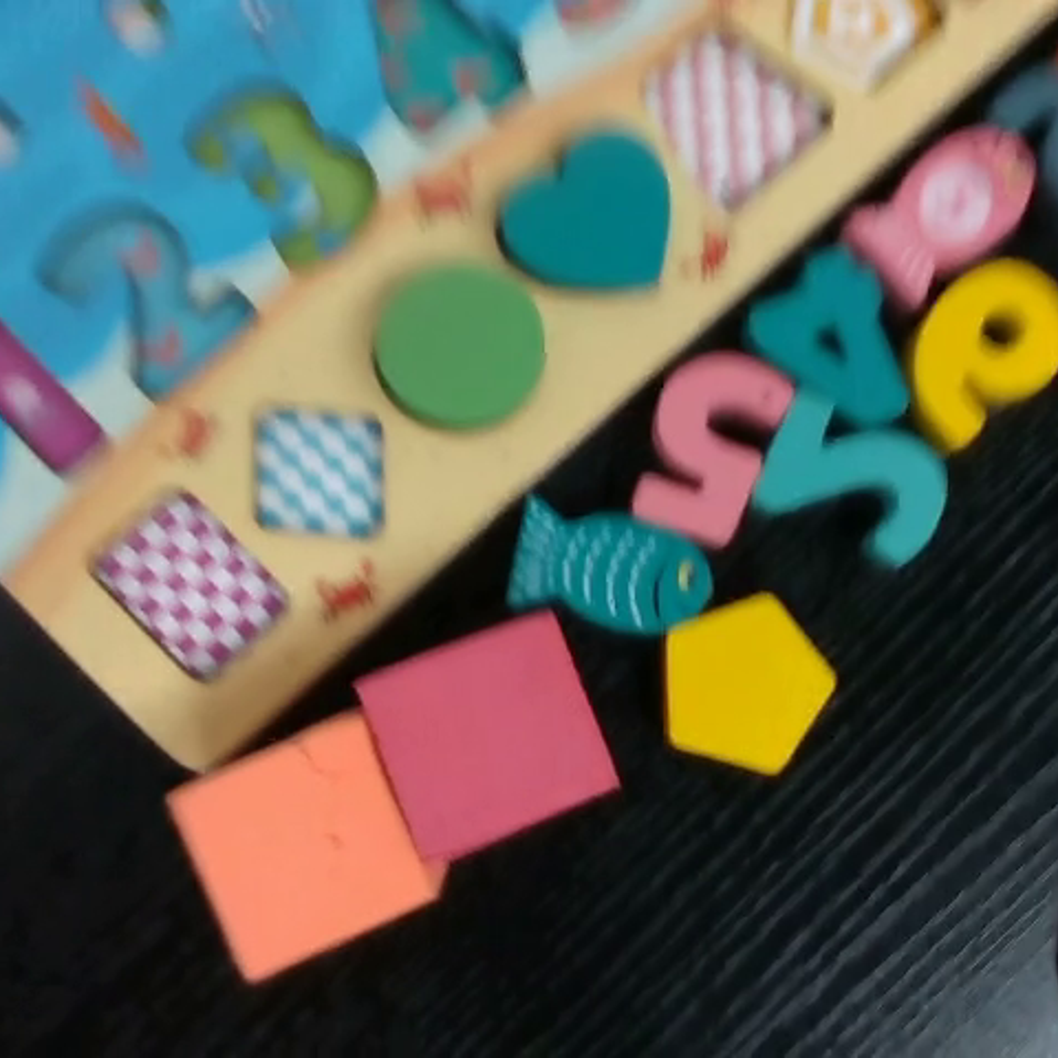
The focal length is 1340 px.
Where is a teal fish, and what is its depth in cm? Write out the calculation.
Pixel: (627, 574)
Edge pixels: (516, 550), (710, 591)
Size in the image = sqrt((710 - 516)**2 + (591 - 550)**2) = 198 px
Real size ~ 3.9 cm
Depth = focal length * real size / size in the image = 1340 * 3.9 / 198 = 26.4 cm
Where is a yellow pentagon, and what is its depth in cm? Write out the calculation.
Pixel: (748, 682)
Edge pixels: (750, 598), (750, 768)
Size in the image = 768 - 598 = 170 px
Real size ~ 3.3 cm
Depth = focal length * real size / size in the image = 1340 * 3.3 / 170 = 26.0 cm
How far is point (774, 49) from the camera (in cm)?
28.5
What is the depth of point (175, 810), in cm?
23.5
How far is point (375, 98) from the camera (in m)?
0.275
